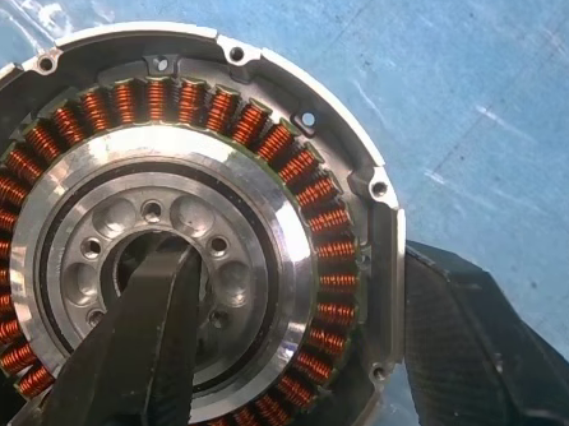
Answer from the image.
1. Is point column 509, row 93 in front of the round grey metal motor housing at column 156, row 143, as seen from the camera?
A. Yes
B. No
B. No
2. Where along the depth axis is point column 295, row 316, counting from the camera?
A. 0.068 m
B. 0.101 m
B. 0.101 m
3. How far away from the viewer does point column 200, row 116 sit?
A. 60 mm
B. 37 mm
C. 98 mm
C. 98 mm
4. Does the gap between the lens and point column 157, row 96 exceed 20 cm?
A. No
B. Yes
A. No
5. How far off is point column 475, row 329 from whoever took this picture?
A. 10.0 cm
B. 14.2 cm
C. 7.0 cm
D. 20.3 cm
C. 7.0 cm
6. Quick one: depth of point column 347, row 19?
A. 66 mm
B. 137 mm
B. 137 mm
